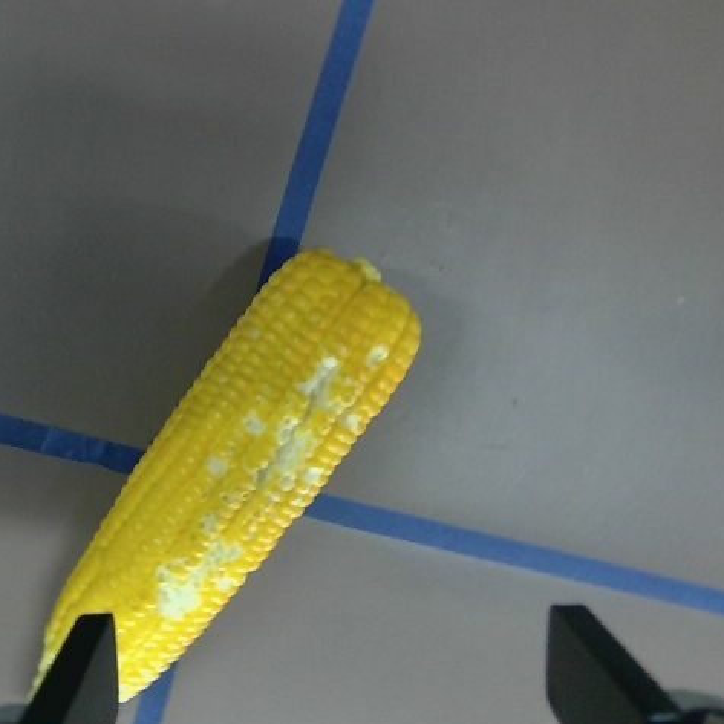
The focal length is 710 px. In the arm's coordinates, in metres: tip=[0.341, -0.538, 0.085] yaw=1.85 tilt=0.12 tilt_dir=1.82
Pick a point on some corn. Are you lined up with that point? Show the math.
Corn: at (253, 492)
Spot straight below the gripper: (291, 537)
Offset right in the picture ≈ -0.012 m
Offset up in the picture ≈ 0.018 m
Picture right, in the arm's axes = (cos(yaw), sin(yaw)) = (cos(1.85), sin(1.85)) = (-0.276, 0.961)
Picture up, in the arm's axes = (-sin(yaw), cos(yaw)) = (-0.961, -0.276)
Move = offset right × picture right + offset up × picture up = -0.012 × (-0.276, 0.961) + 0.018 × (-0.961, -0.276) = (-0.014, -0.017) m
Goal = tip + move = (0.341, -0.538) + (-0.014, -0.017) = (0.327, -0.555) m
Distance to move = √((-0.014)² + (-0.017)²) = 0.022 m
Lined up (within 0.02 m)? 0.022 ≥ 0.02, so no
